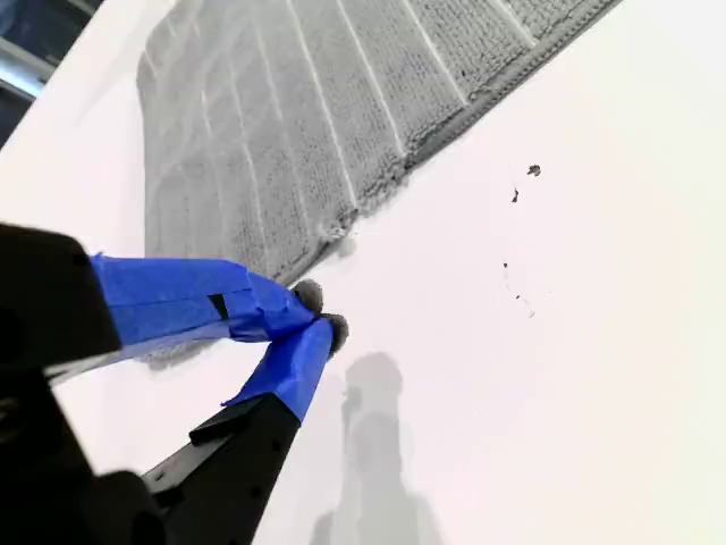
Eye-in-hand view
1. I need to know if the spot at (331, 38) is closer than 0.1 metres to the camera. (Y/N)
N
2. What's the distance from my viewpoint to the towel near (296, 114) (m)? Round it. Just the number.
0.23
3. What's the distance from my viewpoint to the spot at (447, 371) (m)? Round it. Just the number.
0.14
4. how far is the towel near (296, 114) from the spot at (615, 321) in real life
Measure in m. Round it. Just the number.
0.17
